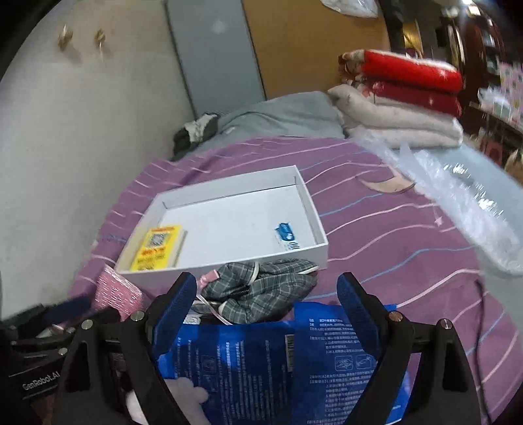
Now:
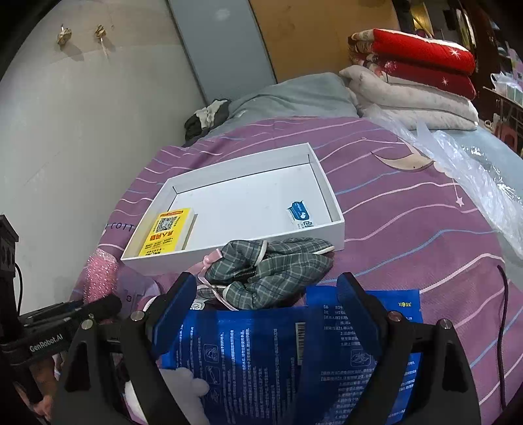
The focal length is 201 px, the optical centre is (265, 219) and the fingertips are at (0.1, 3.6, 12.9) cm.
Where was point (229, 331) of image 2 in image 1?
[225, 343]
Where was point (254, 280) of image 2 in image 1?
[248, 298]
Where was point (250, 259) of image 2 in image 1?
[244, 279]
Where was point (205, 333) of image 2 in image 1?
[203, 345]
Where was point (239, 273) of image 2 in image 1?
[234, 292]
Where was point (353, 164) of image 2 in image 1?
[337, 187]
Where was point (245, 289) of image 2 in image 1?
[239, 305]
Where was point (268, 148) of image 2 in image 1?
[257, 169]
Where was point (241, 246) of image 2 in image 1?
[236, 268]
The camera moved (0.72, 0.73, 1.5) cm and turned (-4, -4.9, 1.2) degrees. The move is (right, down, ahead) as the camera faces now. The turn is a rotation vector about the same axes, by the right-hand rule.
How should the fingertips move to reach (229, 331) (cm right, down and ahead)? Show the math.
Same point in image 1: (225, 343)
Lens distortion: large, but it mostly cancels out here
Corrected for the turn = (225, 343) rotated by (4, 4.9, -1.2) degrees = (246, 324)
Disparity in x = 246 - 229 = 17 px
Pixels from centre = 246 - 265 = -19 px
Depth = (focal length × move right - pixels from centre × move ahead) / disparity = (201 × 0.72 - (-19) × 1.5) / 17 = (144.72 - (-28.5)) / 17 = 173.22 / 17 = 10.2 cm
Right of the camera ≈ -2.1 cm
Down from the camera ≈ 6.5 cm
From the fingertips = (right, down, depth) - fingertips = (-2.1, 6.5, 10.2) - (0.1, 3.6, 12.9) = (-2.2, 2.9, -2.7) cm
If I closed now, would that point be between the fingertips? no
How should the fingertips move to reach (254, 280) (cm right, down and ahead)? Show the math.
Same point in image 1: (248, 298)
Lens distortion: too large to triangulate
Depth by eye ≈ 12.1 cm
Right of the camera = (x - centre x) × depth / focal length = (254 - 265) × 12.1 / 201 = -0.7 cm
Down from the camera = (y - centre y) × depth / focal length = (280 - 219) × 12.1 / 201 = 3.7 cm
From the fingertips = (right, down, depth) - fingertips = (-0.7, 3.7, 12.1) - (0.1, 3.6, 12.9) = (-0.8, 0.1, -0.8) cm
If I closed now, would that point be between the fingertips? yes
